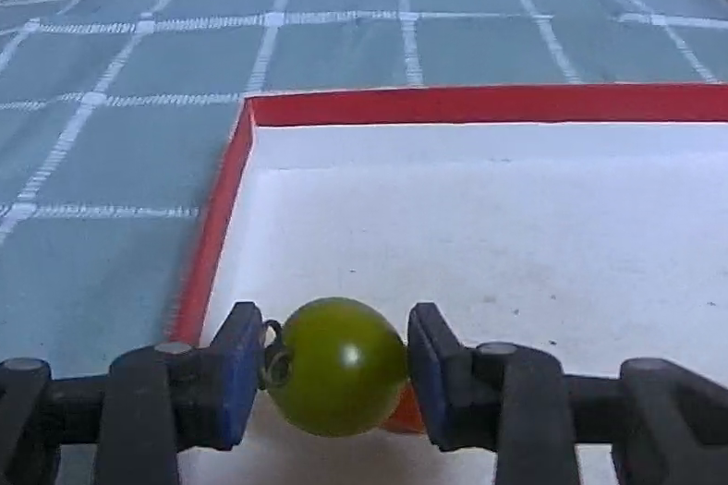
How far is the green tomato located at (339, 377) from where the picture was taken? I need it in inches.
5.5in
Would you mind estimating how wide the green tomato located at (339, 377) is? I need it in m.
0.029m
